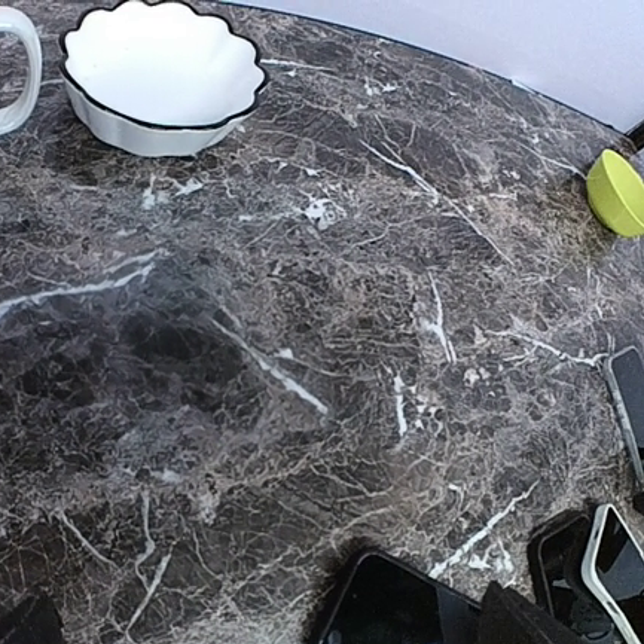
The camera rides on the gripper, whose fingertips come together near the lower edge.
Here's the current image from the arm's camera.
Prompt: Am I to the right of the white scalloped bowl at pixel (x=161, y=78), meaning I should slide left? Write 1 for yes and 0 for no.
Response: 1

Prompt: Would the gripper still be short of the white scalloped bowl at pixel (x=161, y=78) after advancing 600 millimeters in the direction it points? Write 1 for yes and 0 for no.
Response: 0

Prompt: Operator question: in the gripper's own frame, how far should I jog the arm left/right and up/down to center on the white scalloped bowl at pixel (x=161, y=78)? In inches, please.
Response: left 3.0 inches / up 5.5 inches

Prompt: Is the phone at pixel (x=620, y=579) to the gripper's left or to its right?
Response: right

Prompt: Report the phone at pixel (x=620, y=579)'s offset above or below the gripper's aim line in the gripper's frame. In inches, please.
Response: down 8.1 inches

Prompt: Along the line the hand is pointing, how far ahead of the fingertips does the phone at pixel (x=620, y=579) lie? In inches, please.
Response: 6.2 inches

